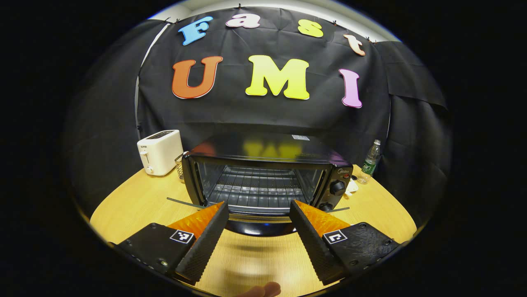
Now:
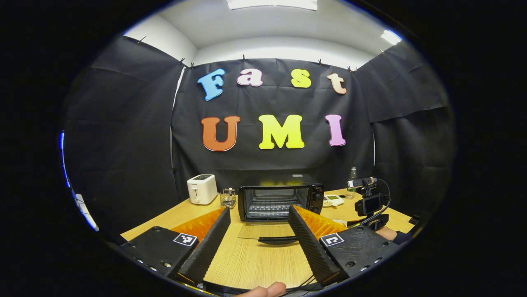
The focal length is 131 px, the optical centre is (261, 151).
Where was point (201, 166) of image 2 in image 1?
[168, 120]
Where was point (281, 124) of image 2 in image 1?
[280, 67]
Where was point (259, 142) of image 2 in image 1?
[246, 86]
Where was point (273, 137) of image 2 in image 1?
[267, 81]
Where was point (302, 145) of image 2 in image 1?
[306, 96]
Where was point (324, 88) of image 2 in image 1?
[339, 43]
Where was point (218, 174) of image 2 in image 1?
[187, 128]
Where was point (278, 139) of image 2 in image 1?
[273, 84]
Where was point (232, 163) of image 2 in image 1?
[206, 113]
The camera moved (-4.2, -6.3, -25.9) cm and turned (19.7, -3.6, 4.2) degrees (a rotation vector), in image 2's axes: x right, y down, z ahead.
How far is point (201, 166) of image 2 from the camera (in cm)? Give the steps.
Same point in image 1: (168, 120)
Lens distortion: too large to triangulate
Estimated depth ≈ 89.4 cm
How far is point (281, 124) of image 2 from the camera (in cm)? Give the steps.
Same point in image 1: (280, 67)
Lens distortion: too large to triangulate
Estimated depth ≈ 94.8 cm
